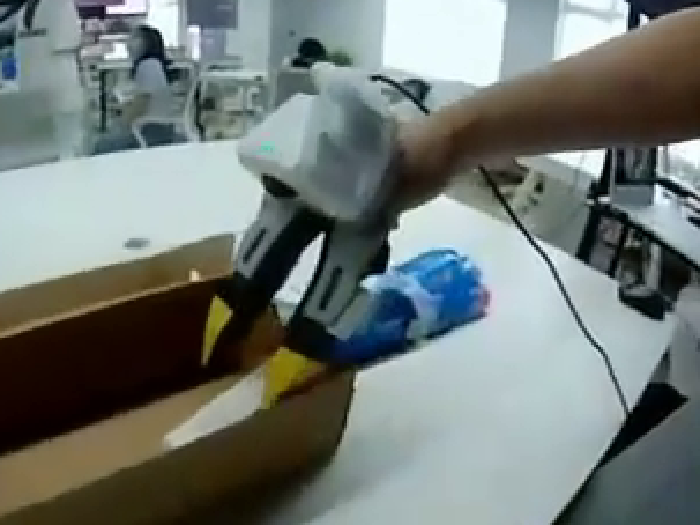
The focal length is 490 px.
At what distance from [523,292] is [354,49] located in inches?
235.44

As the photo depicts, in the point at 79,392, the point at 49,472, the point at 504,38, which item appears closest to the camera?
the point at 49,472

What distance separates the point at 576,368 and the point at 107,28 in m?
3.741

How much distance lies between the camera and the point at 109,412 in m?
0.342

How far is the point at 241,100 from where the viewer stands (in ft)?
15.867

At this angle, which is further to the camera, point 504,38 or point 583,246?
point 504,38

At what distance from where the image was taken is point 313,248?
68.9cm

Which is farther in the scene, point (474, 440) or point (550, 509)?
point (474, 440)

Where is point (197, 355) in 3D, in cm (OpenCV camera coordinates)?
(-13.1, 7.9, 40.4)

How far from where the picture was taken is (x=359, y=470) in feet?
1.137

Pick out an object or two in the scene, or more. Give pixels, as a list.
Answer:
- brown cardboard shoe box (116, 459)
- white packet (216, 415)

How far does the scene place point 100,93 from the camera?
3153 millimetres

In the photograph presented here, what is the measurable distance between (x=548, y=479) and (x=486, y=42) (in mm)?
5617

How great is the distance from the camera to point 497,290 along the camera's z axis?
68.6cm

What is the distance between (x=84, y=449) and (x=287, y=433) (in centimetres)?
15.9

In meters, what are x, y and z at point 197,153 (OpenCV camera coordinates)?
(-0.362, -0.275, 1.148)

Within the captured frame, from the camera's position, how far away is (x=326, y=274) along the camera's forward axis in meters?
0.286

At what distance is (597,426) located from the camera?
445 mm
